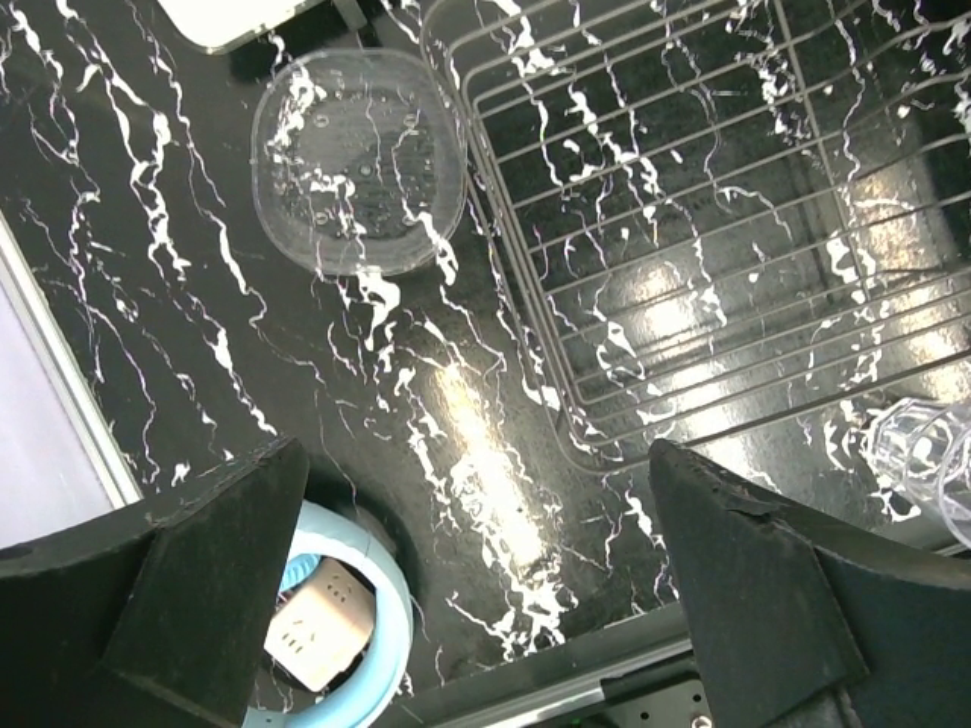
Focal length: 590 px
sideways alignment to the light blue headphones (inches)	left: 4.0
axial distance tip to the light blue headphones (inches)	3.2
